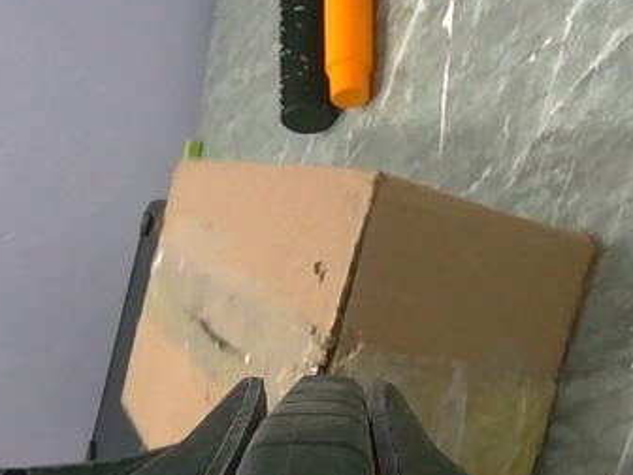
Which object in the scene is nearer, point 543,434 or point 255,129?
point 543,434

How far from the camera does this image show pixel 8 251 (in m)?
0.81

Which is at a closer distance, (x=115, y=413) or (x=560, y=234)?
(x=560, y=234)

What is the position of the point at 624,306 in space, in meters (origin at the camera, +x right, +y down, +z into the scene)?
(0.113, 0.025, 0.266)

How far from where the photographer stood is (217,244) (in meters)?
0.36

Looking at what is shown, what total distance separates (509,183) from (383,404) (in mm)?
236

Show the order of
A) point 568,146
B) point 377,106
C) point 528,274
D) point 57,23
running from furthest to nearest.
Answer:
point 57,23
point 377,106
point 568,146
point 528,274

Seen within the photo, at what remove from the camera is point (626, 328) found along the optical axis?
0.26m

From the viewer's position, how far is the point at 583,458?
26.6 cm

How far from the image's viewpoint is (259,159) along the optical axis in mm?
665

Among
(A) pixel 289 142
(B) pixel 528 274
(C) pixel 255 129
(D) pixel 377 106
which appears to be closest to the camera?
(B) pixel 528 274

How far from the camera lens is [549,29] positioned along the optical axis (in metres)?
0.34

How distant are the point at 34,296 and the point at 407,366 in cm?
65.6

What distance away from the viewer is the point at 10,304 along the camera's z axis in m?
0.80

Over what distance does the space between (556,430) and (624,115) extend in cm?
12.6

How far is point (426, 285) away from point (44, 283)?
0.66 m

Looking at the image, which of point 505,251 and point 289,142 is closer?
point 505,251

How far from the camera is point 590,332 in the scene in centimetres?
27.8

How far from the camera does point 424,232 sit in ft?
0.80

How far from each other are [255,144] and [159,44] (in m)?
0.32

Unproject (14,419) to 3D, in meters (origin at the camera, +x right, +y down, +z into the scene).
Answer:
(-0.318, 0.192, 0.775)

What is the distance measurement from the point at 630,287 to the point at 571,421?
0.06 meters

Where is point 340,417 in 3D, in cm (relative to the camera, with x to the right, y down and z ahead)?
(0.4, 2.8, 11.3)
